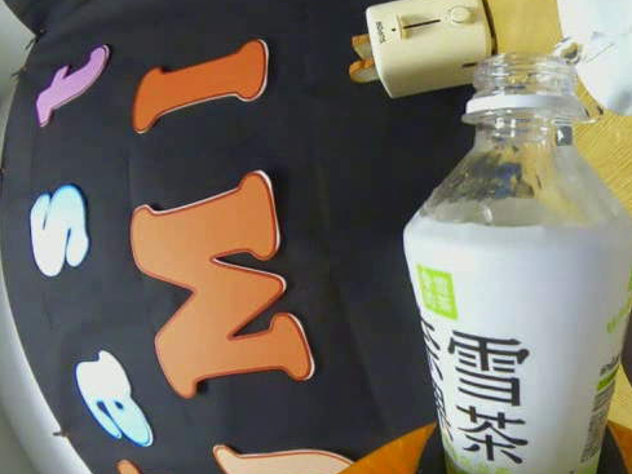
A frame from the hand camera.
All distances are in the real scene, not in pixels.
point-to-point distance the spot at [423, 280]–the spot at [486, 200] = 24 millimeters
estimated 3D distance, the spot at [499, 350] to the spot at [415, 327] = 555 millimeters
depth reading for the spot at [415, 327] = 602 millimeters
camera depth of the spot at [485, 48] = 432 millimeters
